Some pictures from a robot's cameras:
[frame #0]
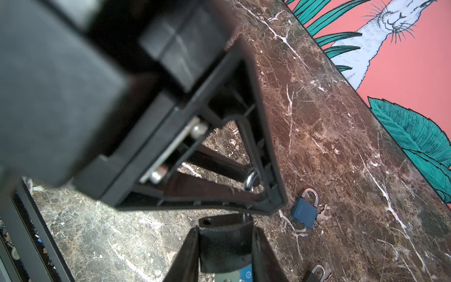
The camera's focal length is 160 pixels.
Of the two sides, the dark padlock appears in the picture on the right.
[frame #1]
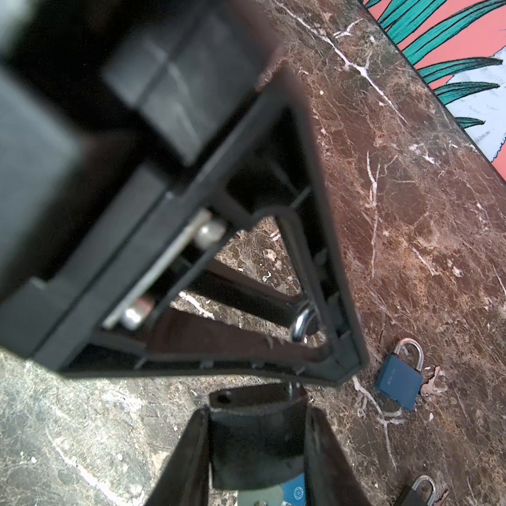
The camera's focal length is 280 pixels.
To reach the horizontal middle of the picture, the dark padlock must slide left.
